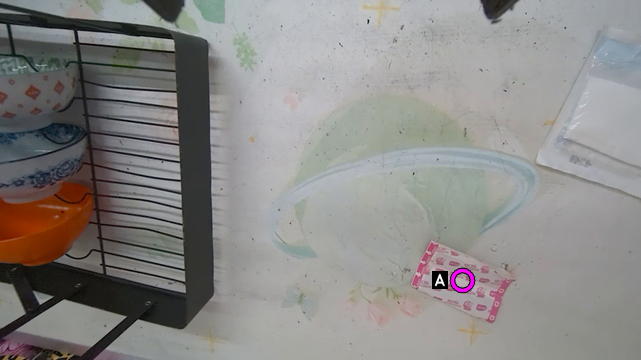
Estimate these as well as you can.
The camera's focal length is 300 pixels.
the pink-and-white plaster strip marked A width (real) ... 5.4 cm
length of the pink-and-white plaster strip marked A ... 9.0 cm
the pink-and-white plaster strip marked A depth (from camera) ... 31.8 cm
